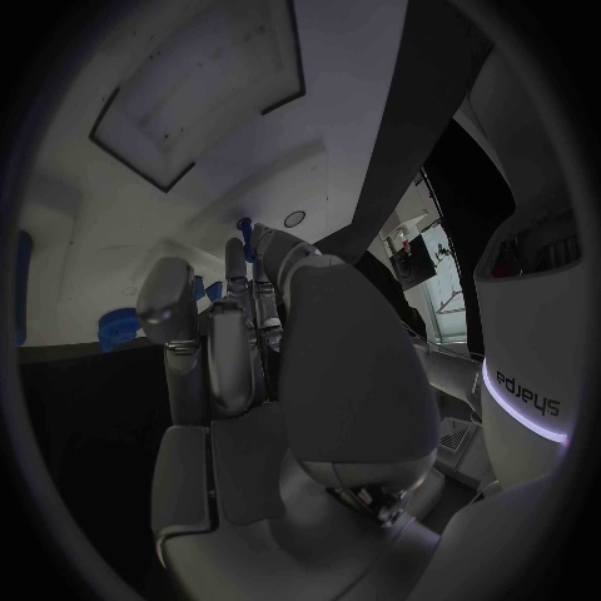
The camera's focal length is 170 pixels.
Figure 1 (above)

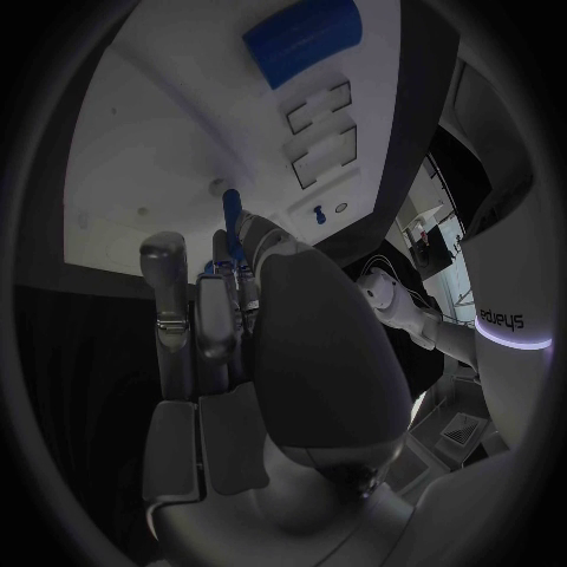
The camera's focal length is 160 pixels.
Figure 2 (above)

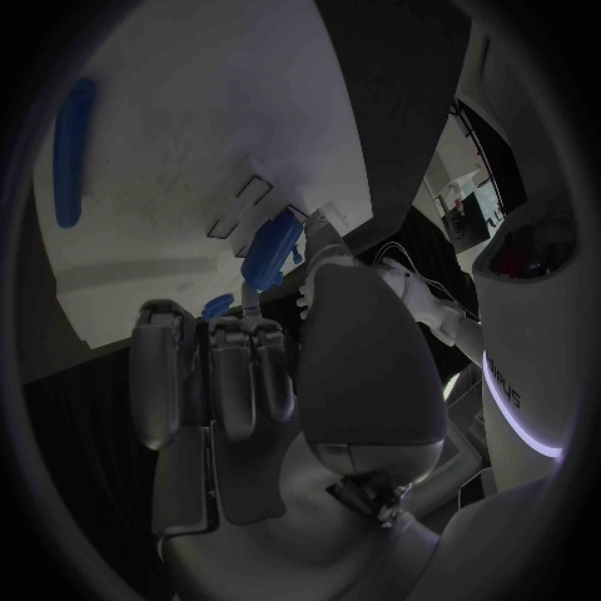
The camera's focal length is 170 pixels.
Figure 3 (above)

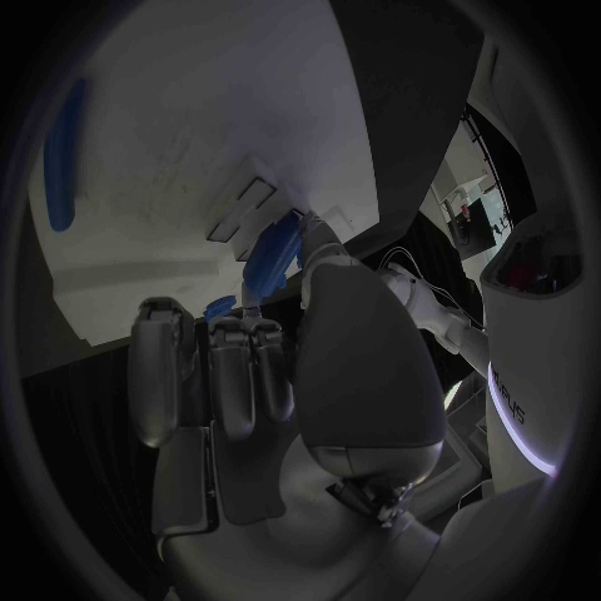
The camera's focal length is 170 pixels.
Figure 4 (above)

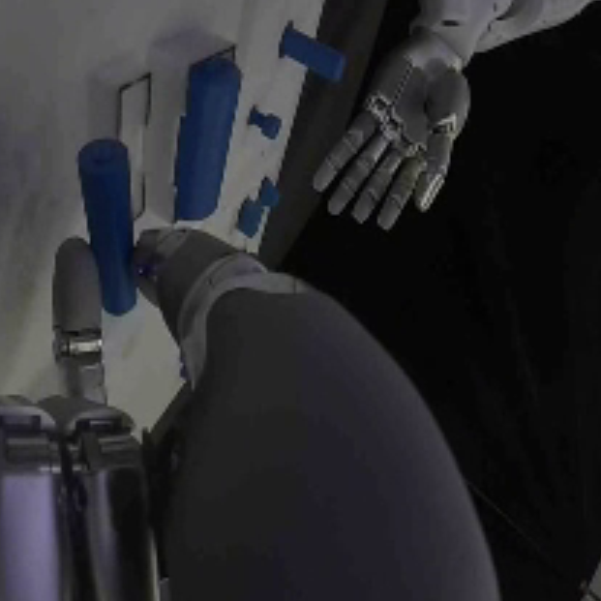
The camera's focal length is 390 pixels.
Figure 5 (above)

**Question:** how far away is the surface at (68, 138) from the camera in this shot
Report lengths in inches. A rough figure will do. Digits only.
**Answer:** 5

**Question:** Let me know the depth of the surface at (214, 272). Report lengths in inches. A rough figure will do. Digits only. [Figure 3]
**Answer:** 7

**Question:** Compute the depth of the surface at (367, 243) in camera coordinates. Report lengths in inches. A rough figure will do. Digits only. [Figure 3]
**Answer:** 22

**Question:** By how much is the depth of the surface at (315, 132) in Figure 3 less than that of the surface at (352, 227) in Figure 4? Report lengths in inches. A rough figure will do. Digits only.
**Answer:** 6

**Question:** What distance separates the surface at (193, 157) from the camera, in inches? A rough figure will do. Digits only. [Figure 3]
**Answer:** 3

